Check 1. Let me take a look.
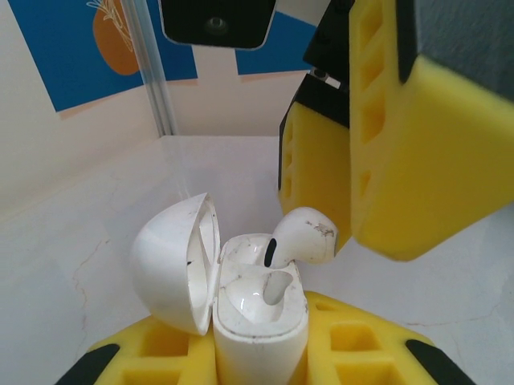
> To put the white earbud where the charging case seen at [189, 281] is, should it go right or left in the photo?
left
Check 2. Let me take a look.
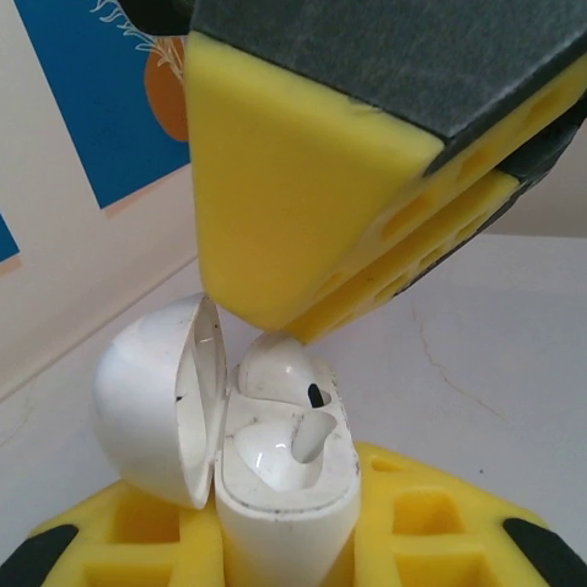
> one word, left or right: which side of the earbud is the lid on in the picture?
left
